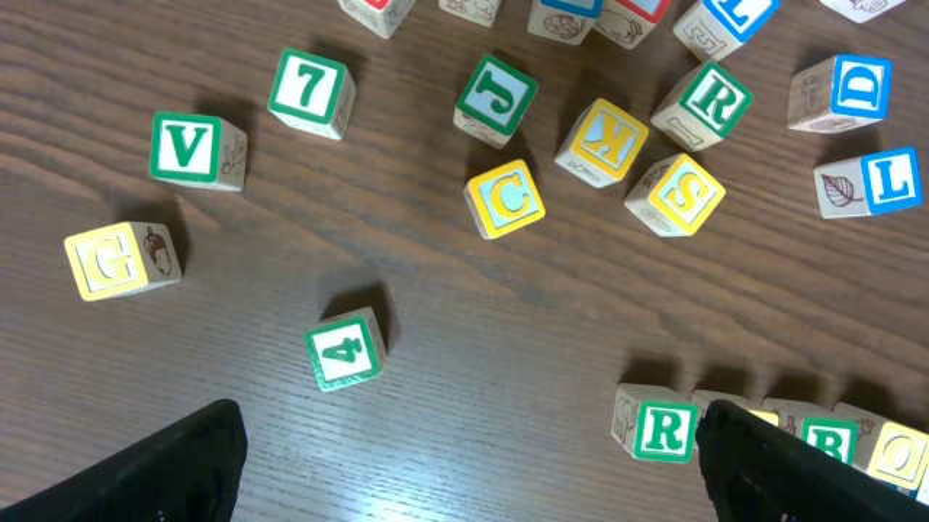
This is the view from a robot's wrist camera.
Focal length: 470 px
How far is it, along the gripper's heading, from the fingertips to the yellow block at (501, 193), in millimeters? 144
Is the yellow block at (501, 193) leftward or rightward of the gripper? right
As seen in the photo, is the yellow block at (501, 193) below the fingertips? no
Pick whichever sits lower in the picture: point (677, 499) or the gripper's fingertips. point (677, 499)
